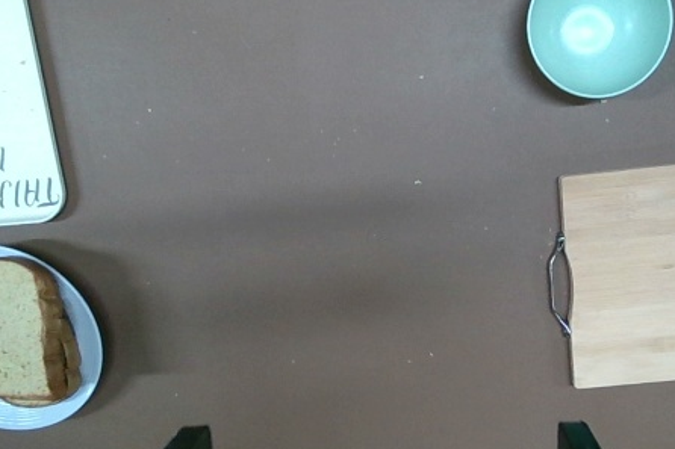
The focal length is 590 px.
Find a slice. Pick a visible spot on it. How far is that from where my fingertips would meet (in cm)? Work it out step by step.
Where the fingertips would meet: pixel (387, 433), depth ≈ 16.4 cm
Slice: pixel (17, 339), depth ≈ 57.8 cm
Forward = object depth − fingertip depth = 57.8 − 16.4 = 41.4 cm
Right of the fingertips ≈ -39.6 cm
Down from the fingertips ≈ 6.0 cm
Straight-line distance = √(forward² + right² + down²) = √(41.4² + (-39.6)² + 6.0²) = 57.6 cm
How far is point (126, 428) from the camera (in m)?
0.679
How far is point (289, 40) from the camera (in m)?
0.590
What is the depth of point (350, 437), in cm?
67.3
